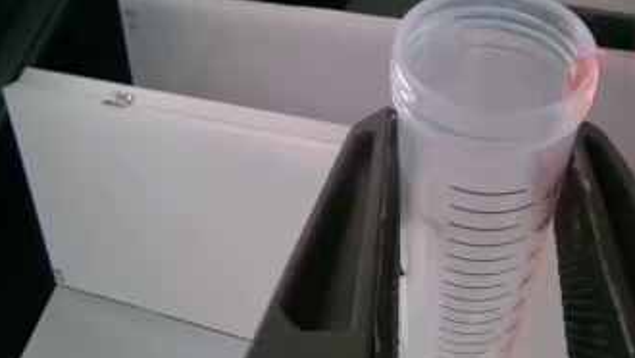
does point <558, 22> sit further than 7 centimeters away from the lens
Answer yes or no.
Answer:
Yes.
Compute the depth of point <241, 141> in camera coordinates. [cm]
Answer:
95.1 centimeters.
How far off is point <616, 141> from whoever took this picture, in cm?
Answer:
95.0 centimeters.
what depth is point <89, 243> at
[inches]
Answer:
51.4 inches.
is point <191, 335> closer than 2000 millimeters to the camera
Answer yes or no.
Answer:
Yes.
